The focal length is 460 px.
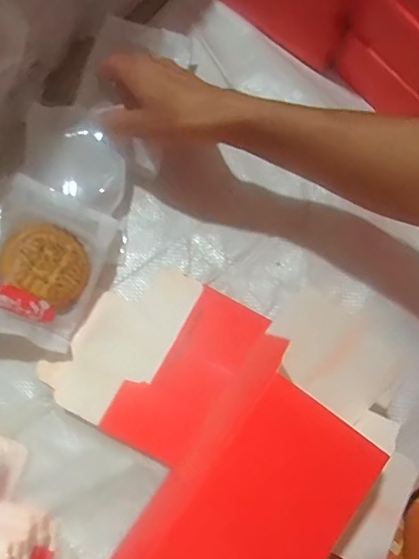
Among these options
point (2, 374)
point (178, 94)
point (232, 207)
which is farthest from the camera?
point (232, 207)

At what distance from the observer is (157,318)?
0.40 metres

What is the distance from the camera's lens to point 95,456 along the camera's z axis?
1.218 ft

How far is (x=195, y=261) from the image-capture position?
0.43 metres

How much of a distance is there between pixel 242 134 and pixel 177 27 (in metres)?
0.24

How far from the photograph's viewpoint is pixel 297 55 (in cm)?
51.1

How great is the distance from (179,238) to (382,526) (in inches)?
11.81

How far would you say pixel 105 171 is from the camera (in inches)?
16.81

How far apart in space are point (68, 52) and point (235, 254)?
0.27 meters

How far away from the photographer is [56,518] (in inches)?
13.85

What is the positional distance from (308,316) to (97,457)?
216 mm

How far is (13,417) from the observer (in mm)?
379

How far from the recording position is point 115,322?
0.40 m

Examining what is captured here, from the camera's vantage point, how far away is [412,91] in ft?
1.43

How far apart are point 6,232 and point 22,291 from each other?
0.154ft

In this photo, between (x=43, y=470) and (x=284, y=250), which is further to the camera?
(x=284, y=250)

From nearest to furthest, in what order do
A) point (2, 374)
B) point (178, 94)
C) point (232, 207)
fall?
point (178, 94) < point (2, 374) < point (232, 207)

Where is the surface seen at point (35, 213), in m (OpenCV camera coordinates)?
(-0.141, -0.052, 0.388)

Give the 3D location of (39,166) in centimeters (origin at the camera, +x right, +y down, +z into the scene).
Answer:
(-14.6, -9.6, 41.7)

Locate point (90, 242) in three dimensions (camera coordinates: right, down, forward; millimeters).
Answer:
(-102, -30, 406)

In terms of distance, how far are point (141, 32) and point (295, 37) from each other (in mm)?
157

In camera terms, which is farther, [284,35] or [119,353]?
[284,35]

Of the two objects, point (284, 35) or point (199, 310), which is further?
point (284, 35)
